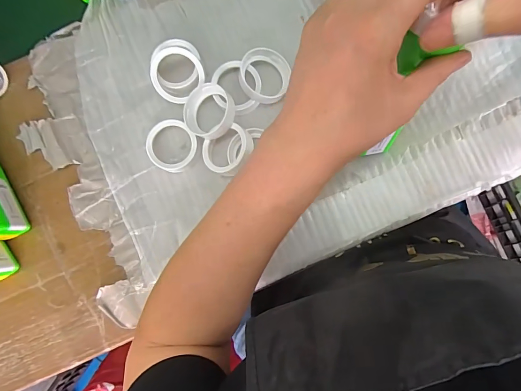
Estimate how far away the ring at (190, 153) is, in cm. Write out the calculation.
Edges: (171, 119), (171, 172)
Physical size: about 5.5 cm
Size in pixels = 172 - 119 = 53 px
Focal length: about 340 px
Depth = focal length * physical size / size in pixels = 340 * 5.5 / 53 = 35.3 cm
